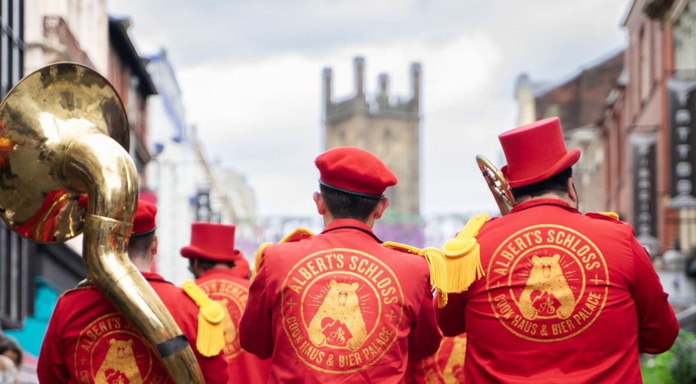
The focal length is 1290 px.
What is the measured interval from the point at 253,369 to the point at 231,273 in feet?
2.91

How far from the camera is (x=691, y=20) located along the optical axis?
2758cm

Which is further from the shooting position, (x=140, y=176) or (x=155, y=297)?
(x=140, y=176)

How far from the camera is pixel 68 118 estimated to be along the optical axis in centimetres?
631

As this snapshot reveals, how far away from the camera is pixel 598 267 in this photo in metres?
5.32

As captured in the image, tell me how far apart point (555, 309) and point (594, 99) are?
5457 cm

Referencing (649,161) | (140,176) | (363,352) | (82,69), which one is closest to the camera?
(363,352)

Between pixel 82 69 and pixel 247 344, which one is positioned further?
pixel 82 69

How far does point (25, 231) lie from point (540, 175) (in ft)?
8.12

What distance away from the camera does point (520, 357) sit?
5.25m

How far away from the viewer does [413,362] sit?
7184 millimetres

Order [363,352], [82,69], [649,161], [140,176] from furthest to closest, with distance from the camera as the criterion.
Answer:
[140,176]
[649,161]
[82,69]
[363,352]

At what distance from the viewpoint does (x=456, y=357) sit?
7.29 meters

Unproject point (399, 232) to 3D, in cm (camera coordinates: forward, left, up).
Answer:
(7131, -284, -225)

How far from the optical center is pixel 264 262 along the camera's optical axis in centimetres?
528

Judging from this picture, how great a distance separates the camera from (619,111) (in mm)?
39656

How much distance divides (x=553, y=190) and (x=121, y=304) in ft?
6.49

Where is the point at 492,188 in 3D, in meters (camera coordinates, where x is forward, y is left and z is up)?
(5.70, -0.64, 0.02)

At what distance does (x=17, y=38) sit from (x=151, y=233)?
15.6 metres

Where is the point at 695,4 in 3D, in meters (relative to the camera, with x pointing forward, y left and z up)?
(26.59, -7.17, 3.87)

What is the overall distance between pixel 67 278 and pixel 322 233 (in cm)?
2181

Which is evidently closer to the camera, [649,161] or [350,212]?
[350,212]

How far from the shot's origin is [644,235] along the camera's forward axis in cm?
2961
